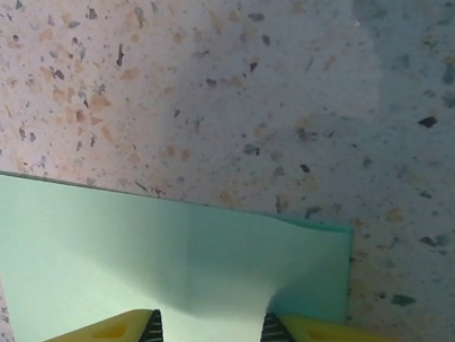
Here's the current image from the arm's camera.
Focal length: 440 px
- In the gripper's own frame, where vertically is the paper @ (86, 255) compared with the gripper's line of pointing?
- Up 0.5cm.
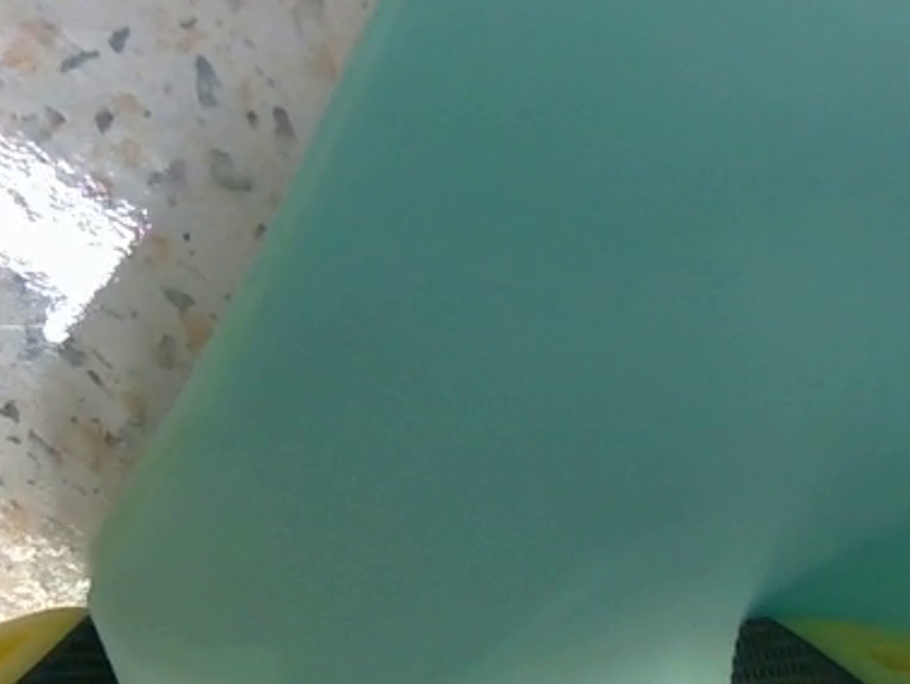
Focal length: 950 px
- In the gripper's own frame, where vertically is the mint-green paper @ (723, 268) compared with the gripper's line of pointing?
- Up 4.0cm.
